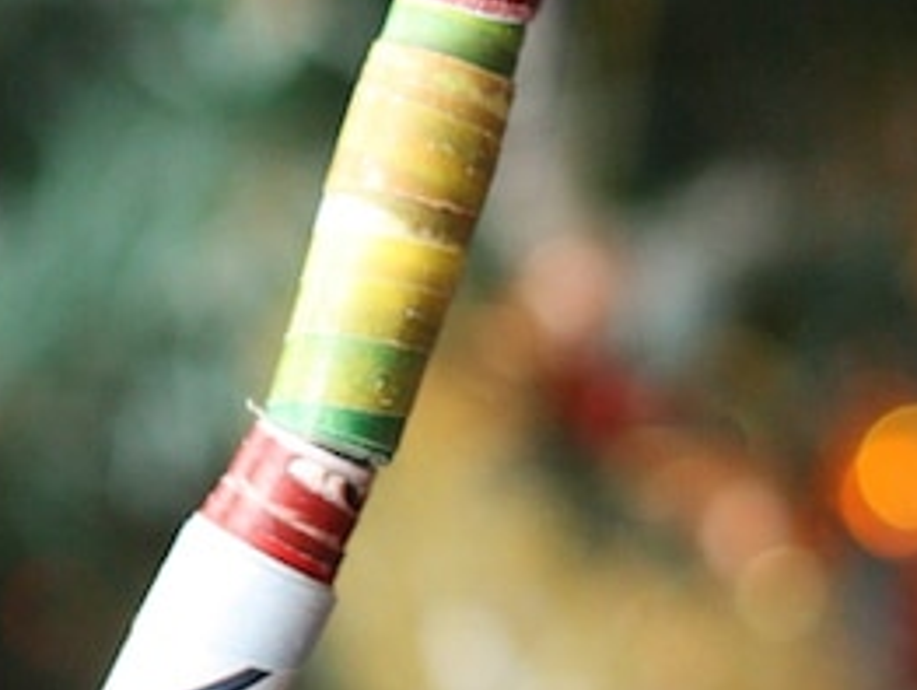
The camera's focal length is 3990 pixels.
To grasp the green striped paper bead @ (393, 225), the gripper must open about 7 mm.
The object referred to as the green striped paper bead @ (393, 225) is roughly 21 mm long.
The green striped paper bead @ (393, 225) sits 187 mm from the camera.
